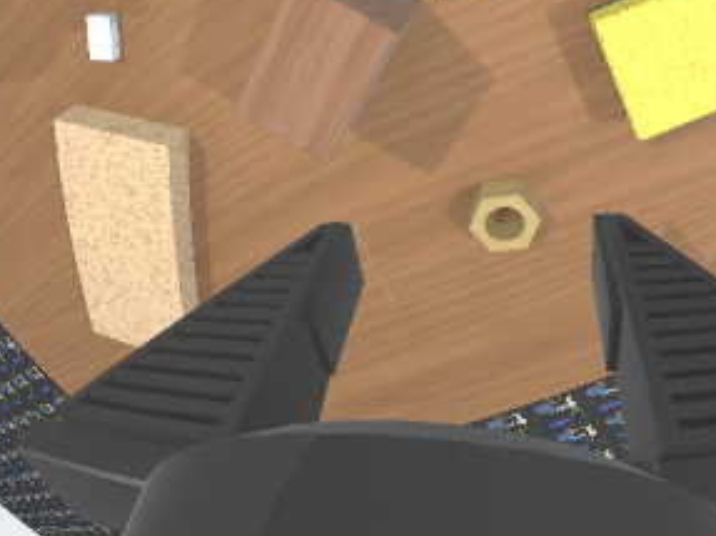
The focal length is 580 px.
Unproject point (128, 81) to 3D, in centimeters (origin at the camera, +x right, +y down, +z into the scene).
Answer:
(-16.2, -11.7, 36.2)

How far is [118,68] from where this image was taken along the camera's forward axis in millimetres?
358

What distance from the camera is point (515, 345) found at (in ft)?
1.39

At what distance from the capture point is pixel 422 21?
0.30 metres

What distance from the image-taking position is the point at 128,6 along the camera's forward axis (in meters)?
0.33

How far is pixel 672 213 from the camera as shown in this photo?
1.089 feet

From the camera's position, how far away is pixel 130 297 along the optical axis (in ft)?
1.45

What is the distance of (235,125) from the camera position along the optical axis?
363mm

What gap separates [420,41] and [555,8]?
78mm

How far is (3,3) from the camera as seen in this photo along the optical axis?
0.35 metres

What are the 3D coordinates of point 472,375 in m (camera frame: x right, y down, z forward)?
(0.089, 0.087, 0.452)
